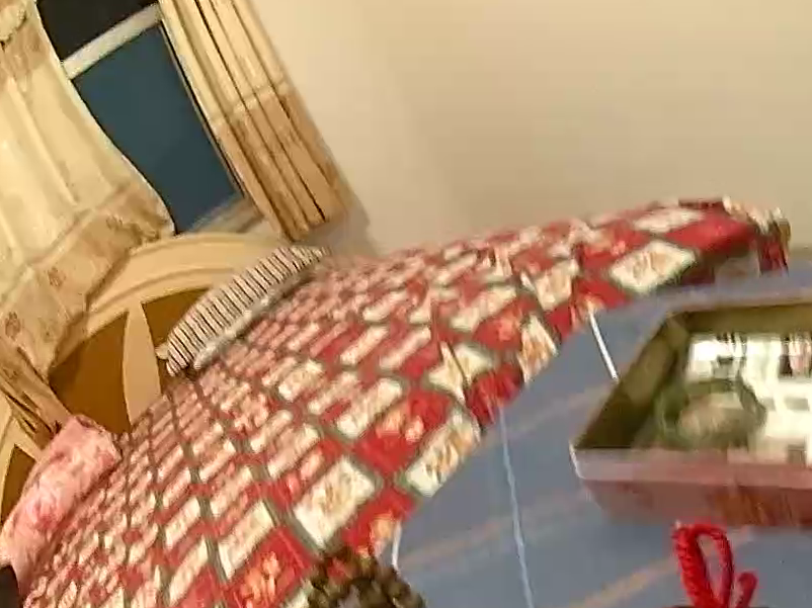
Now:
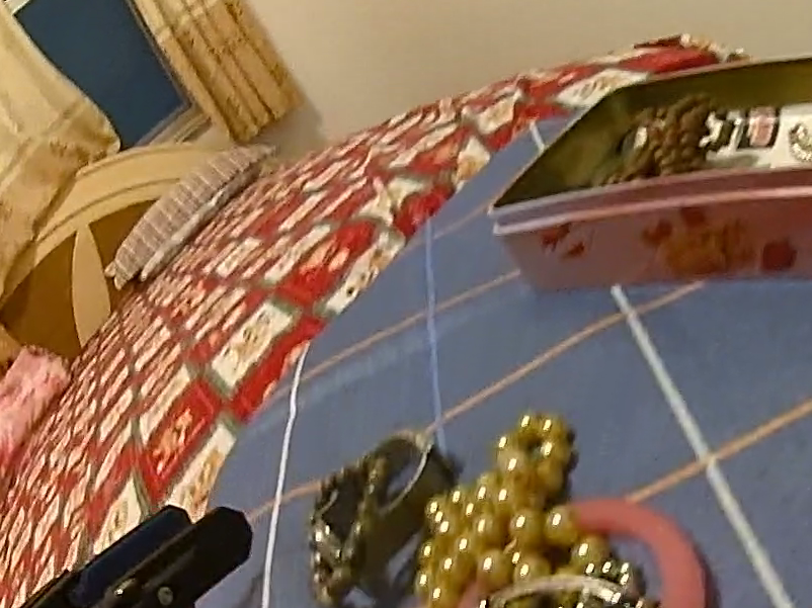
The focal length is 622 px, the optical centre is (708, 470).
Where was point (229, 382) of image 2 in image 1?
[316, 539]
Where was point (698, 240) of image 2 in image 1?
[748, 504]
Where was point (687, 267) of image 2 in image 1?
[739, 519]
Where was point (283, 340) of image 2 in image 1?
[368, 506]
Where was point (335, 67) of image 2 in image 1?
[384, 170]
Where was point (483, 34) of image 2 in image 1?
[528, 151]
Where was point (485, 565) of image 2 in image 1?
out of view
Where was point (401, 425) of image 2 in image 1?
out of view
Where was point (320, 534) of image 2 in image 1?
out of view
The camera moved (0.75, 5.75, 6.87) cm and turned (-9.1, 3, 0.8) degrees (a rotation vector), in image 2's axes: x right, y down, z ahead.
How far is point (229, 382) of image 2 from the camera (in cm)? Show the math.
Same point in image 1: (316, 539)
Lens distortion: too large to triangulate
Depth by eye ≈ 35.6 cm
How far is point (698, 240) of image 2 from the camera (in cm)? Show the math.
Same point in image 1: (748, 504)
Lens distortion: too large to triangulate
Depth by eye ≈ 23.1 cm
